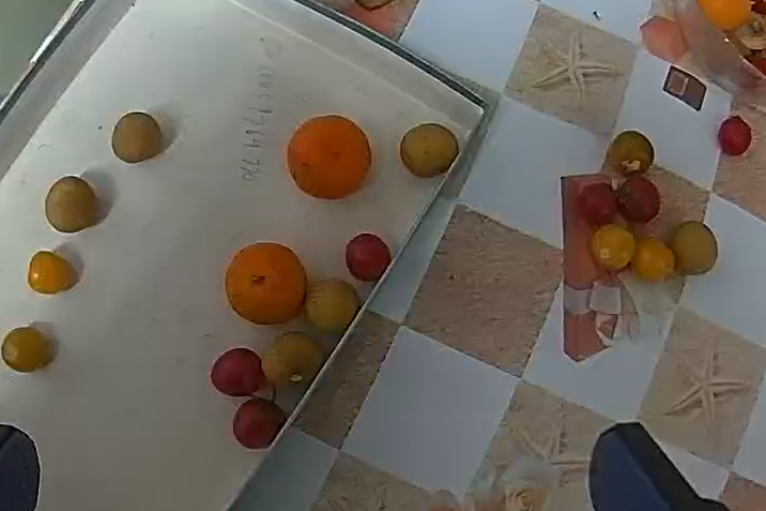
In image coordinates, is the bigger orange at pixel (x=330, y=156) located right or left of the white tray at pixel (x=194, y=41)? Right
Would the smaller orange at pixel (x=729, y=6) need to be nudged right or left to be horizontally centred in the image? Left
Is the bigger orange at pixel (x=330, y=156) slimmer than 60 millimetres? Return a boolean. True
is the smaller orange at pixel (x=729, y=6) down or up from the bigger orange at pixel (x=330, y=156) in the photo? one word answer Up
